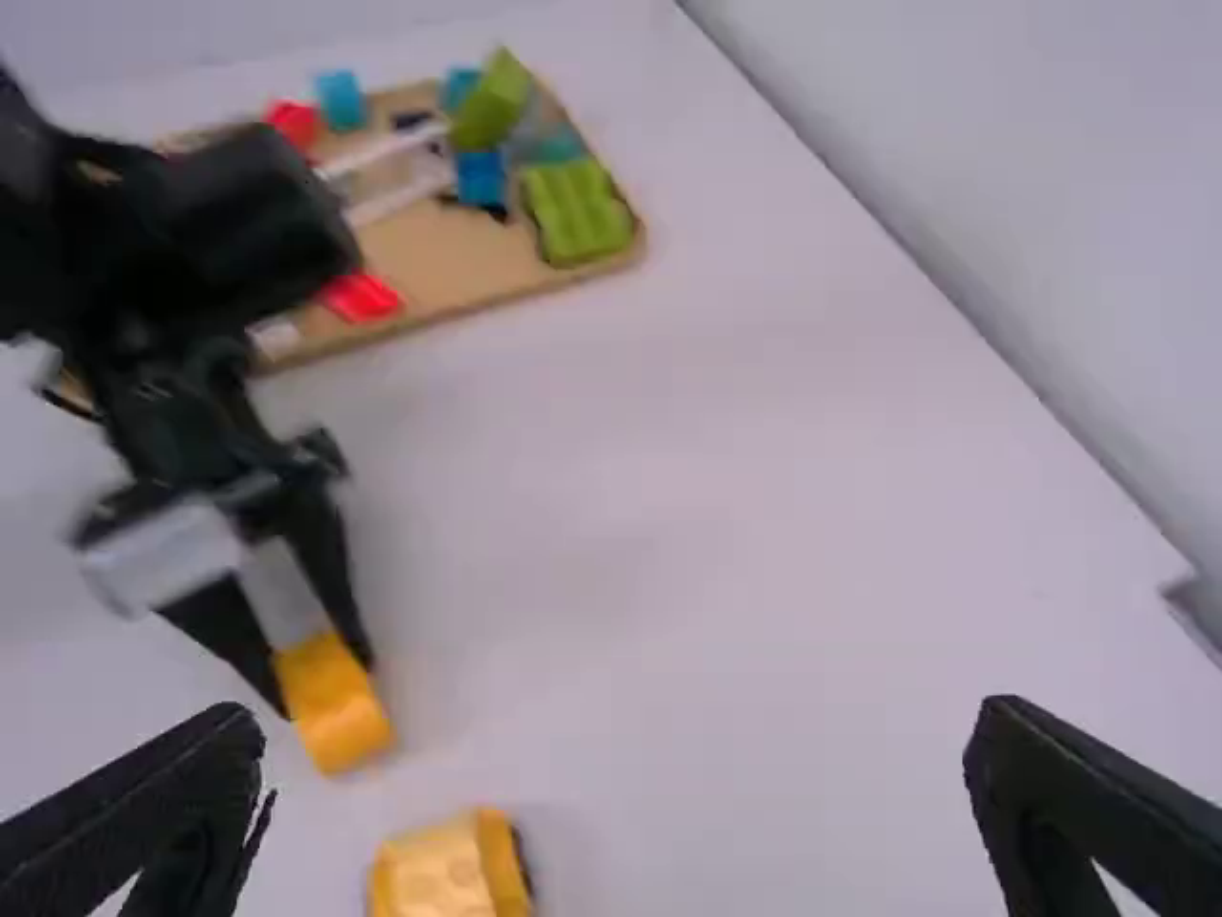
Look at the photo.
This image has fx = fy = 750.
### To get to the bright red plastic block @ column 358, row 297, which way along the depth axis does the yellow block @ column 337, row 715 move, closer to the camera or farther from it?
Farther

### is the yellow block @ column 337, row 715 less than 8 centimeters across
Yes

### Answer up or down. In the frame, which way is the yellow block @ column 337, row 715 from the bright red plastic block @ column 358, row 297?
Down

### what sideways direction should the bright red plastic block @ column 358, row 297 move in to be centred in the image horizontally?
Right

### Which way should someone move the yellow block @ column 337, row 715 so it appears centred left-to-right in the photo, with the camera unchanged?
Right

